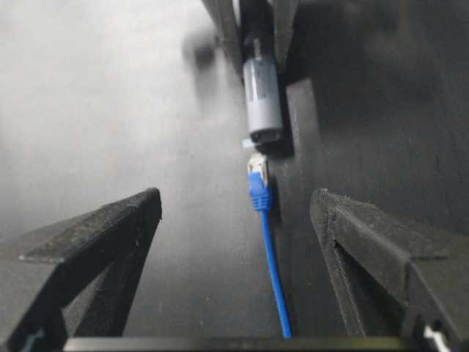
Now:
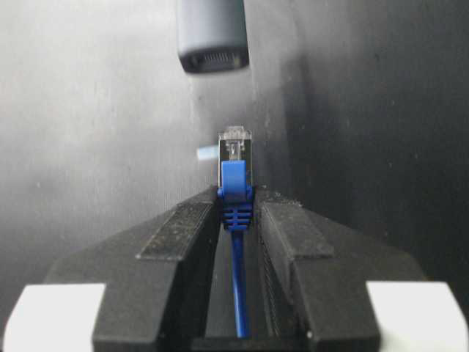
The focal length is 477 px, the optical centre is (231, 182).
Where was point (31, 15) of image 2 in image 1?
[109, 36]
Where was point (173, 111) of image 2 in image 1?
[219, 100]
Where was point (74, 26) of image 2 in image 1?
[141, 42]
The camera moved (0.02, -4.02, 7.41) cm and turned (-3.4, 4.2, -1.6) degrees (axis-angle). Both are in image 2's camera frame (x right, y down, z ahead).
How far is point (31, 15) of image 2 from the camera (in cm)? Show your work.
In image 1: (109, 36)
Lens distortion: small
With the camera's turn undone = (109, 36) rotated by (3.4, -4.2, 1.6) degrees = (73, -3)
Disparity in x = 73 − 31 = 42 px
Pixels from centre = 73 − 231 = -158 px
Depth = (focal length × move right − pixels from centre × move ahead) / disparity = (477 × 0.02 − (-158) × 7.41) / 42 = (9.54 − (-1170.78)) / 42 = 1180.32 / 42 = 28.1 cm
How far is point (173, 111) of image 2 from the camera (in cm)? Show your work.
In image 1: (219, 100)
Lens distortion: small
With the camera's turn undone = (219, 100) rotated by (3.4, -4.2, 1.6) degrees = (186, 69)
Disparity in y = 69 − 111 = -42 px
Pixels from centre = 69 − 182 = -113 px
Depth = (focal length × move down − pixels from centre × move ahead) / disparity = (477 × (-4.02) − (-113) × 7.41) / (-42) = (-1917.54 − (-837.33)) / (-42) = -1080.21 / (-42) = 25.7 cm
